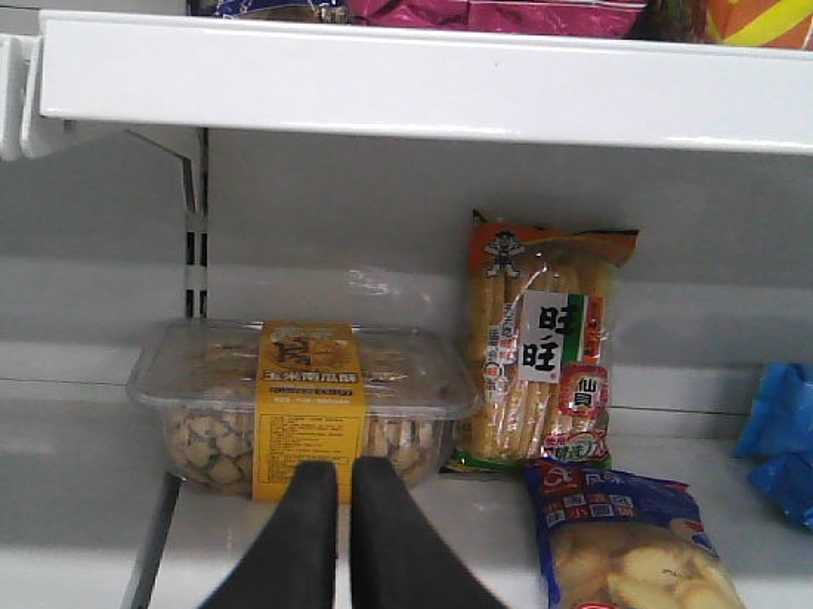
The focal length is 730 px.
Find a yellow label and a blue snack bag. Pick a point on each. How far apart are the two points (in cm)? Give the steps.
Yellow label: pixel (306, 401), depth ~ 47.4 cm
Blue snack bag: pixel (643, 568), depth ~ 41.9 cm
Difference across the image ~ 21.4 cm
Depth difference = 47.4 - 41.9 = 5.5 cm
Distance = sqrt(difference across the image**2 + depth difference**2) = sqrt(21.4**2 + 5.5**2) = 22.1 cm
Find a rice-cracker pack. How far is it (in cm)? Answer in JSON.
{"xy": [543, 348], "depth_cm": 55.9}
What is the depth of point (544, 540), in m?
0.467
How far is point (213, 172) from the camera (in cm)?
57.0
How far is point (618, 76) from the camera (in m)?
0.214
